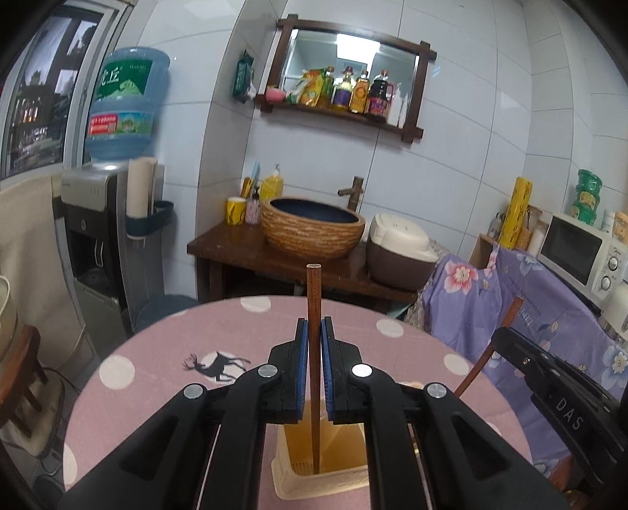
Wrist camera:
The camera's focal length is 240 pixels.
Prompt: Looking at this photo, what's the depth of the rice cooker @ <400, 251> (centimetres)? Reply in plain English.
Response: 65.9 cm, roughly.

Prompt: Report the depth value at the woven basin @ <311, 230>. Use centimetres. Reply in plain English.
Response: I'd say 71.6 cm.

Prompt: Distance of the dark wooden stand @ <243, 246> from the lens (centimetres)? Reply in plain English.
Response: The camera is 79.8 cm from the dark wooden stand @ <243, 246>.

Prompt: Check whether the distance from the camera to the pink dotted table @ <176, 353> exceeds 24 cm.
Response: yes

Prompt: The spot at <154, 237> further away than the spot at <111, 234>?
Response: yes

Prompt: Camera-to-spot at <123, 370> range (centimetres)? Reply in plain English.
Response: 26.5 cm, roughly.

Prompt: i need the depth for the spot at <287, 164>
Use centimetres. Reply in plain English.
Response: The spot at <287, 164> sits about 104.4 cm away.

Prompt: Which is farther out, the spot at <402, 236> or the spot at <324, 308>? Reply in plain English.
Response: The spot at <402, 236> lies farther out.

